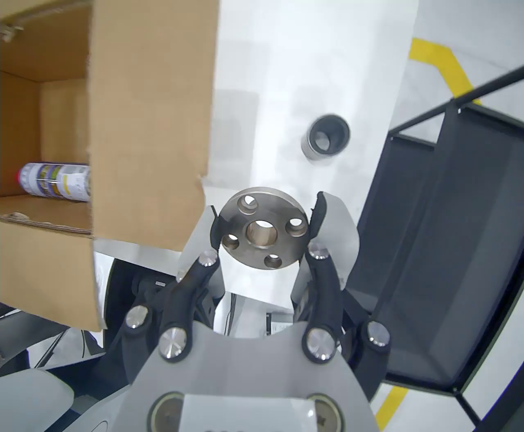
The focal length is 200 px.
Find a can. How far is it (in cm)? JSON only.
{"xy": [55, 179], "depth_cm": 29.6}
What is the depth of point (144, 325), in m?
0.067
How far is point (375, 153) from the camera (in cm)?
29.4
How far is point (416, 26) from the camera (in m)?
0.741
